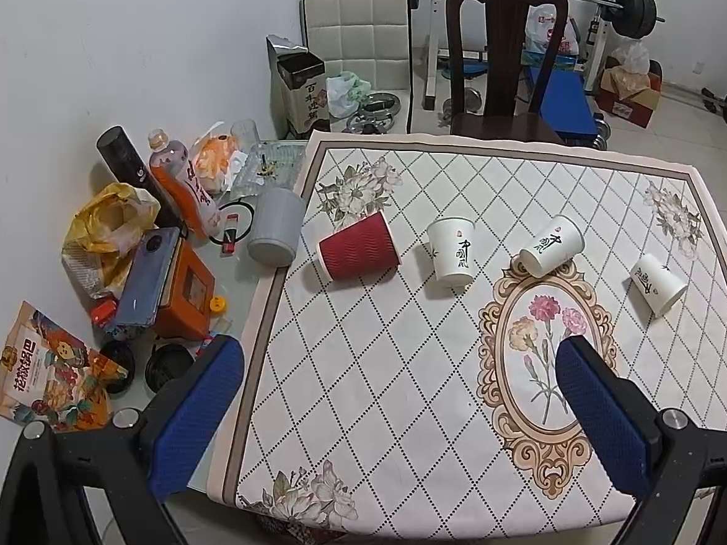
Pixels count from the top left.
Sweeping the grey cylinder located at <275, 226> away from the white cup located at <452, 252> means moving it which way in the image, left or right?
left
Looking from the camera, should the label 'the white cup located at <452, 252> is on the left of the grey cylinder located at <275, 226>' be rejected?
yes
